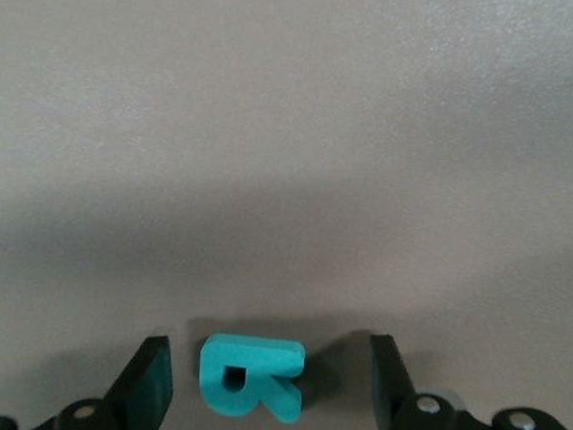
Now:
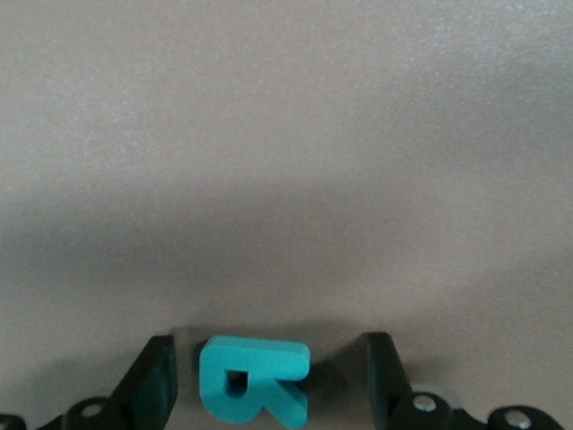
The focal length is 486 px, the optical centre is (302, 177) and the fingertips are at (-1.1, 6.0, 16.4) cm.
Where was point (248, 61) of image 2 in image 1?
[252, 75]
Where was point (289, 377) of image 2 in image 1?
[285, 374]
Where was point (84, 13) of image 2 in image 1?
[98, 25]
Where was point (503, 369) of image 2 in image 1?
[486, 369]
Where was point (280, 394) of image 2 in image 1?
[276, 389]
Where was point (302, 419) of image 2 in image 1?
[296, 413]
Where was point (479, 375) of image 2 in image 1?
[465, 374]
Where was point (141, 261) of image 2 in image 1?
[147, 261]
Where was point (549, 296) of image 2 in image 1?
[531, 303]
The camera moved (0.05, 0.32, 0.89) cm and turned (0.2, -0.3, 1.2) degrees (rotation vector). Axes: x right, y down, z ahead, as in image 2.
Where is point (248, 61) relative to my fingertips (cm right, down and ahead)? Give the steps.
Same point in image 1: (252, 75)
Lens distortion: small
Without the rotation = (252, 75) rotated by (-0.2, 0.3, -1.2) degrees = (253, 78)
Parallax in y = 78 - 61 = 17 px
Pixels from centre = 78 - 177 = -99 px
Depth = (focal length * move down - pixels from centre * move ahead) / parallax = (486 * 0.32 - (-99) * 0.89) / 17 = (155.52 - (-88.11)) / 17 = 243.63 / 17 = 14.3 cm
Right of the camera = (x - centre x) * depth / focal length = (248 - 302) * 14.3 / 486 = -1.6 cm
Down from the camera = (y - centre y) * depth / focal length = (61 - 177) * 14.3 / 486 = -3.4 cm
From the fingertips = (right, down, depth) - fingertips = (-1.6, -3.4, 14.3) - (-1.1, 6.0, 16.4) = (-0.5, -9.4, -2.1) cm
Between the fingers? no
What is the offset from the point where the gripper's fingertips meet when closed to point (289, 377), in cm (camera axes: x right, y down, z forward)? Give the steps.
Same point in image 1: (285, 374)
Lens distortion: small
Without the rotation = (285, 374) rotated by (-0.2, 0.3, -1.2) degrees = (292, 376)
Parallax in x = 292 - 289 = 3 px, too small to triangulate
Depth ~ 14.6 cm
Right of the camera = (x - centre x) * depth / focal length = (289 - 302) * 14.6 / 486 = -0.4 cm
Down from the camera = (y - centre y) * depth / focal length = (377 - 177) * 14.6 / 486 = 6.0 cm
From the fingertips = (right, down, depth) - fingertips = (-0.4, 6.0, 14.6) - (-1.1, 6.0, 16.4) = (0.7, 0.0, -1.8) cm
Between the fingers? yes
